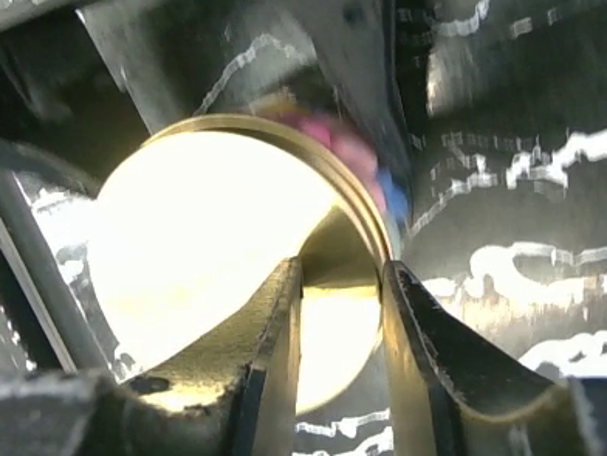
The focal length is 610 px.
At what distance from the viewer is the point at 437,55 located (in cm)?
18.7

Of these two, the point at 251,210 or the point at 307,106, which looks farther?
the point at 307,106

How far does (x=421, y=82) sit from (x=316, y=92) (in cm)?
3.6

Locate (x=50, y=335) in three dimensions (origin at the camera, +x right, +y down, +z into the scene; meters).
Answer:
(-0.120, 0.051, 0.300)

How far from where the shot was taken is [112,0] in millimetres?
220

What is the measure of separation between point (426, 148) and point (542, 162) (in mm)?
37

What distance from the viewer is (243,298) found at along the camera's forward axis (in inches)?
6.40

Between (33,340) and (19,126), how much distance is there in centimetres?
16.7

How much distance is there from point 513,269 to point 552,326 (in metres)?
0.025

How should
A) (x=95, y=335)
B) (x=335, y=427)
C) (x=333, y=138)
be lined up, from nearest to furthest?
(x=333, y=138) → (x=335, y=427) → (x=95, y=335)

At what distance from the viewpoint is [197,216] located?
0.160 meters

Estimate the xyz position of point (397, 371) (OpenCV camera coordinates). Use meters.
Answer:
(0.017, 0.026, 0.111)

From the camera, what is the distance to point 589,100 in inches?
6.94

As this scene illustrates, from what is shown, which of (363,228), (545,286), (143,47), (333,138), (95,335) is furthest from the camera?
(95,335)

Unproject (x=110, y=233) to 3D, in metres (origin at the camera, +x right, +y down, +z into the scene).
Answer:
(-0.051, 0.001, 0.166)

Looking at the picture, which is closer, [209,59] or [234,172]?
[234,172]

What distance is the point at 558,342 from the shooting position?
0.207 m

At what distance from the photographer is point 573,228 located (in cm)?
19.1

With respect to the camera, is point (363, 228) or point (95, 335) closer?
point (363, 228)

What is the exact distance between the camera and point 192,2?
0.687 ft

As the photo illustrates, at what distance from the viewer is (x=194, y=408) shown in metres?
0.065

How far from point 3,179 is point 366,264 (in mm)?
189

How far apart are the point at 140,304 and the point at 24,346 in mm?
158
